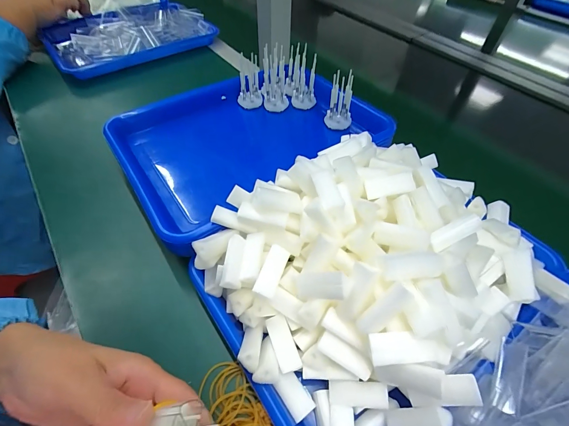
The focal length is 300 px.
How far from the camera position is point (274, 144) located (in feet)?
1.643

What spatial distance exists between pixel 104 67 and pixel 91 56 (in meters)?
0.047

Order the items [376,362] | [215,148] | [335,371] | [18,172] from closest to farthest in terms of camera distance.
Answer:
[376,362] → [335,371] → [215,148] → [18,172]

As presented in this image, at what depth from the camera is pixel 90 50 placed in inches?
24.80

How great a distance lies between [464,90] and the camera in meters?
1.288

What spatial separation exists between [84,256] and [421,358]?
0.362m

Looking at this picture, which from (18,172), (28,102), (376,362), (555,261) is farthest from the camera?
(18,172)

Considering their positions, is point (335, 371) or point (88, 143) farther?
point (88, 143)

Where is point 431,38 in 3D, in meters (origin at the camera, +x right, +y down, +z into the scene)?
(0.384, -0.459, 0.783)

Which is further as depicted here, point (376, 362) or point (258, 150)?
point (258, 150)

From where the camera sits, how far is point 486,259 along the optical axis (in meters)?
0.274

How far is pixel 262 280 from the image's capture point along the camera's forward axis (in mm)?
245

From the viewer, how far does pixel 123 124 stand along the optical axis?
0.415 meters

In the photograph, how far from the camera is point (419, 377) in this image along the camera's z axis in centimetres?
20.3

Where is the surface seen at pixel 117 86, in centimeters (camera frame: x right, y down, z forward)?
(-33.8, -25.6, 60.5)

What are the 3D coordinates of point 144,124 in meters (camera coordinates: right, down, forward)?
(-0.201, -0.127, 0.429)

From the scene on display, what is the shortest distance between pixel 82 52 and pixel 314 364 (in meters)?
0.758

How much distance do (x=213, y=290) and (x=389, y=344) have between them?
0.519ft

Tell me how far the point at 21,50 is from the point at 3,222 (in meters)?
0.444

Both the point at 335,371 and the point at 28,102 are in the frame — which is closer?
the point at 335,371

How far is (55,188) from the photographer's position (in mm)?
451

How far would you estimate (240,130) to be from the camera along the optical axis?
1.605 ft

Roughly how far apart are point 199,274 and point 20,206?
0.753 metres
